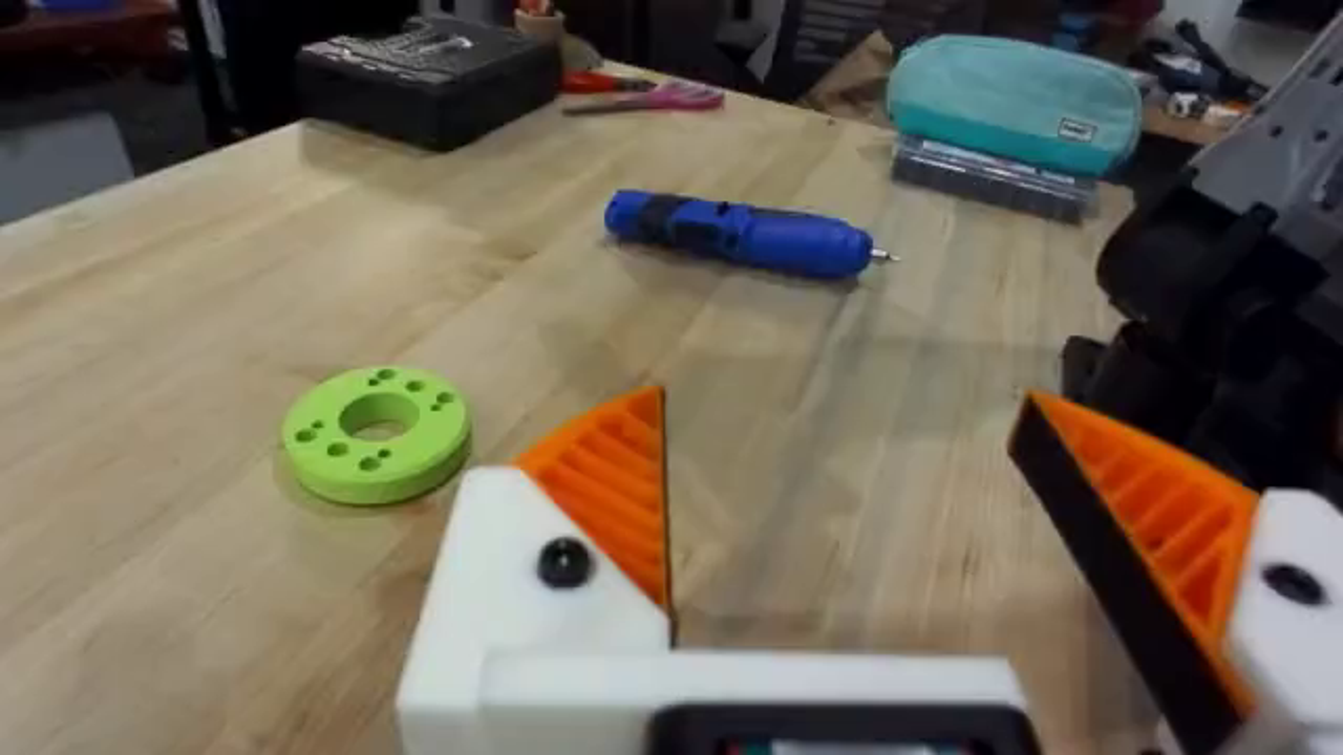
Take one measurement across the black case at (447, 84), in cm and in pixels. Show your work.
Real span ≈ 26.1 cm
Opposite edges: (299, 84), (559, 84)
Span in pixels = 559 - 299 = 260 px
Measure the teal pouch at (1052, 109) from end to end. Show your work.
Real span ≈ 23.3 cm
Opposite edges: (894, 70), (1140, 131)
Span in pixels = √((1140 - 894)² + (131 - 70)²) = 253 px
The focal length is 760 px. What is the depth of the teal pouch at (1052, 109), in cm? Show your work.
Depth = focal length × real span / span in pixels = 760 × 23.3 / 253 = 70.0 cm
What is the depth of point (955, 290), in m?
0.61
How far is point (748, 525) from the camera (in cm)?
38.3
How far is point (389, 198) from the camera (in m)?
0.62
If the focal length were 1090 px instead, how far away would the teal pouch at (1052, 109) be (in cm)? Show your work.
Depth = focal length × real span / span in pixels = 1090 × 23.3 / 253 = 100.4 cm
